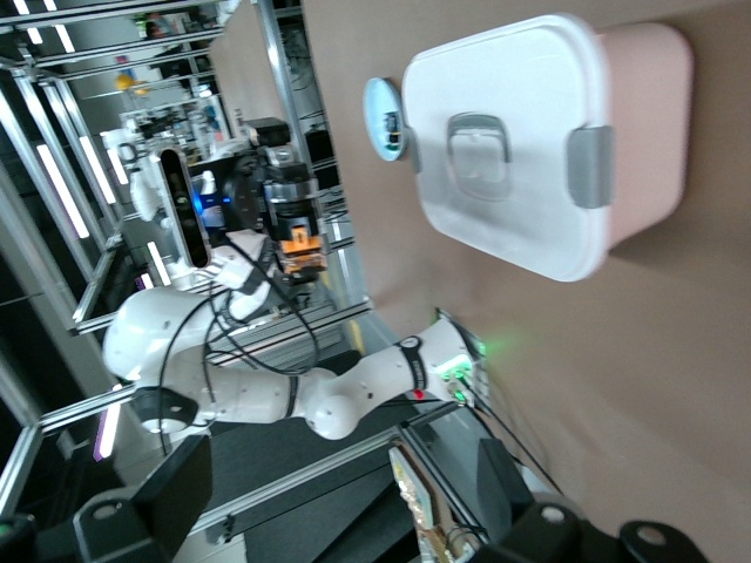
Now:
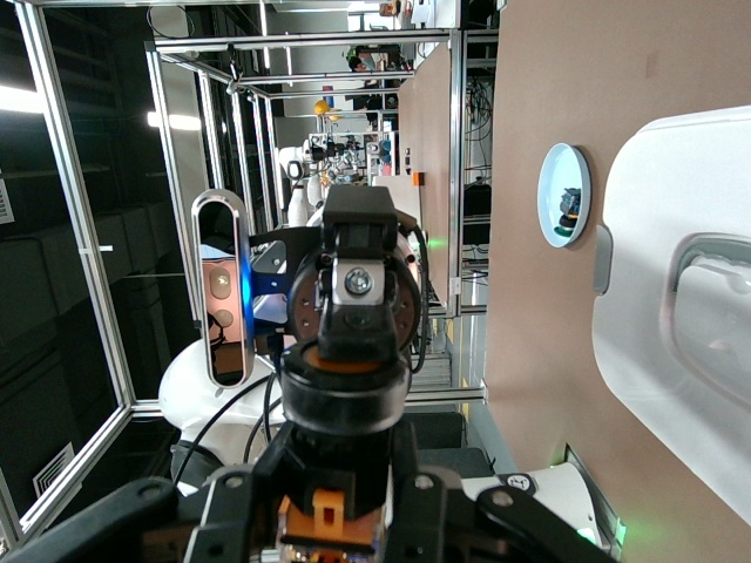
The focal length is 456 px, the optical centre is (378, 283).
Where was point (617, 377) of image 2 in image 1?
[439, 220]
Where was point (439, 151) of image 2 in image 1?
[270, 106]
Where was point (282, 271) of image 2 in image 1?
[213, 191]
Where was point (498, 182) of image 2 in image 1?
[333, 121]
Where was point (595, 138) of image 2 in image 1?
[395, 70]
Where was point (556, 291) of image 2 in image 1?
[400, 196]
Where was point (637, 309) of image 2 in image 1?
[438, 173]
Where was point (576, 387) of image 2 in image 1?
[431, 262]
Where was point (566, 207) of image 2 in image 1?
[390, 127]
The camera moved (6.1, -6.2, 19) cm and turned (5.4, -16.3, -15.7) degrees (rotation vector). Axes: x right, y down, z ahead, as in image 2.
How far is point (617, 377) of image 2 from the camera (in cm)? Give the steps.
In image 1: (439, 220)
Lens distortion: small
Corrected for the turn = (439, 220) rotated by (-5.4, 16.3, 15.7) degrees = (588, 299)
Disparity in y = 299 - 377 = -78 px
Pixels from centre = 299 - 283 = 16 px
Depth = (focal length * move down - pixels from centre * move ahead) / disparity = (456 * (-6.2) - 16 * 19) / (-78) = (-2827.2 - 304) / (-78) = -3131.2 / (-78) = 40.1 cm
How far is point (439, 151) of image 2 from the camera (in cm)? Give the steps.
In image 1: (270, 106)
Lens distortion: small
Corrected for the turn = (270, 106) rotated by (-5.4, 16.3, 15.7) degrees = (445, 151)
Disparity in x = 445 - 439 = 6 px, too small to triangulate
Estimated depth ≈ 218.7 cm
